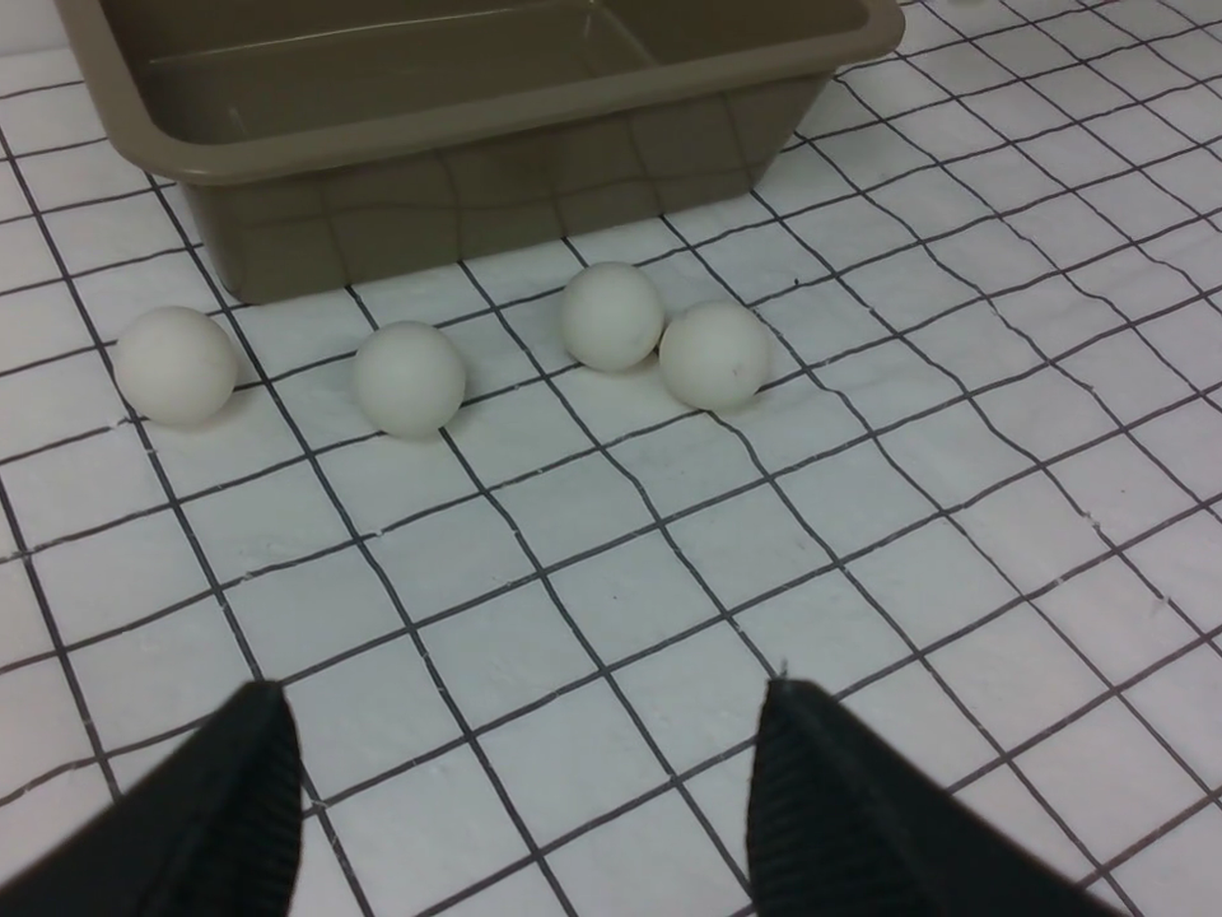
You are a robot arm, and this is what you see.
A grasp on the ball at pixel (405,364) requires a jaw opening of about 1.6 inches.
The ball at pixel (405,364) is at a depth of 15.6 inches.
